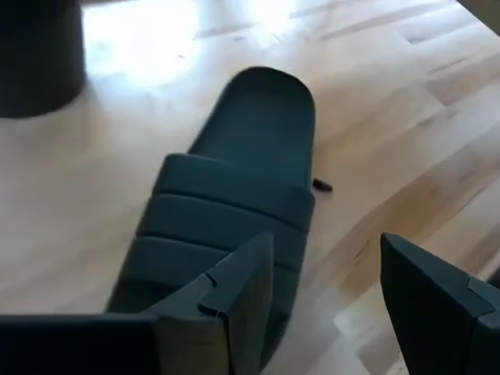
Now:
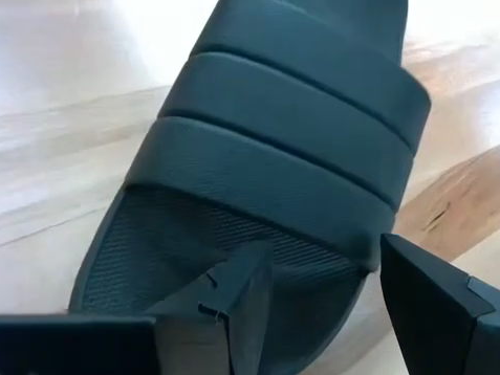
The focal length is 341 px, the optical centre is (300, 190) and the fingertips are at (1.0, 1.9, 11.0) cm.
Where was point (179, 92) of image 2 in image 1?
[145, 221]
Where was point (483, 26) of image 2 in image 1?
[385, 93]
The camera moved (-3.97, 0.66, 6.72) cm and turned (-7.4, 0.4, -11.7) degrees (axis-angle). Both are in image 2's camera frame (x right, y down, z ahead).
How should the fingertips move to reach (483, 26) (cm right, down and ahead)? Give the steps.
In image 1: (385, 93)
Lens distortion: small
Without the rotation = (385, 93) rotated by (7.4, -0.4, 11.7) degrees = (409, 64)
Disparity in x = 409 - 483 = -74 px
Pixels from centre = 409 - 300 = 109 px
Depth = (focal length * move right - pixels from centre * move ahead) / disparity = (341 * (-3.97) - 109 * 6.72) / (-74) = (-1353.77 - 732.48) / (-74) = -2086.25 / (-74) = 28.2 cm
Right of the camera ≈ 15.4 cm
Down from the camera ≈ -13.7 cm
Offset = (right, down, depth) - fingertips = (15.4, -13.7, 28.2) - (1.0, 1.9, 11.0) = (14.4, -15.6, 17.2) cm
Between the fingers? no
